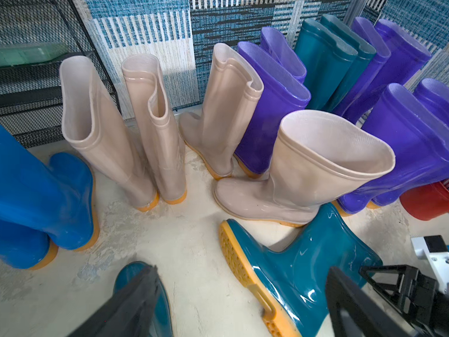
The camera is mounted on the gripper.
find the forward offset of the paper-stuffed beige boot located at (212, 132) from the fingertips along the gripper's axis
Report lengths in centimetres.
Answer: 37.6cm
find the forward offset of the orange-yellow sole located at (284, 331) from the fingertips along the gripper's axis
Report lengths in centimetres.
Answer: 11.2cm
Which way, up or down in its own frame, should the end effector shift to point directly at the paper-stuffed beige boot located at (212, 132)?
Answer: Down
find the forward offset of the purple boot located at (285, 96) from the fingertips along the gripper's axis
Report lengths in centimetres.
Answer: 26.5cm
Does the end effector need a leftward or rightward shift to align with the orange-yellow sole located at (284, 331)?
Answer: Right
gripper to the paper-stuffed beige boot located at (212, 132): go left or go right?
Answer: Left
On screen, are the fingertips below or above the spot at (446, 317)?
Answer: Above
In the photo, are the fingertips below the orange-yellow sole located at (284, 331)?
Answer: No
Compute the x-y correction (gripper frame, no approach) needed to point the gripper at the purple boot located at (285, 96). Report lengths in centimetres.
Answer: Right 6.9cm, up 4.0cm
